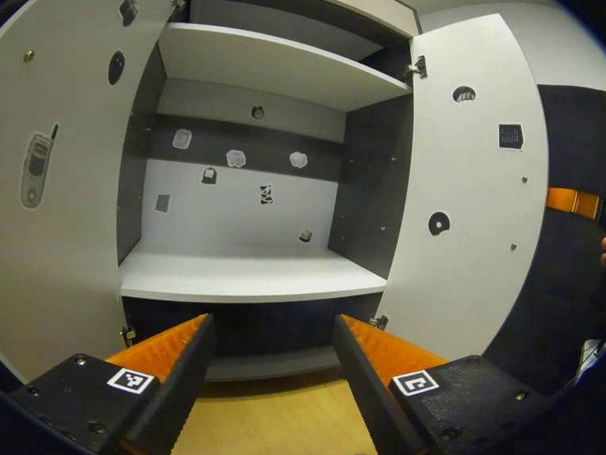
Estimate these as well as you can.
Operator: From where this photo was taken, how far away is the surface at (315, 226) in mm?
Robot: Roughly 680 millimeters.
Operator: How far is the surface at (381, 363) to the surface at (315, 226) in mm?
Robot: About 586 millimeters.
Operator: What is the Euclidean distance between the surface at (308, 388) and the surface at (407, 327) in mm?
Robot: The distance is about 290 millimeters.
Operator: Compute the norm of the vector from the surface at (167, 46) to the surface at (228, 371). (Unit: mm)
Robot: roughly 664 millimeters
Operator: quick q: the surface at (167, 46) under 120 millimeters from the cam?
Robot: nope
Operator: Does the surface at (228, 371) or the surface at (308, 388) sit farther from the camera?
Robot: Probably the surface at (308, 388).
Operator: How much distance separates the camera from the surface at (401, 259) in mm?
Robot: About 422 millimeters from the camera.
